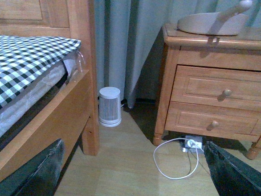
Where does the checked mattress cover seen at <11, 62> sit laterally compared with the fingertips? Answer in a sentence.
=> The lateral offset of the checked mattress cover seen at <11, 62> from the gripper fingertips is 19.2 centimetres left.
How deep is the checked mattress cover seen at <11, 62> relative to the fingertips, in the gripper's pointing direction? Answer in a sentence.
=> Projected onto the approach axis, the distance from the fingertips to the checked mattress cover seen at <11, 62> comes to 22.5 centimetres.
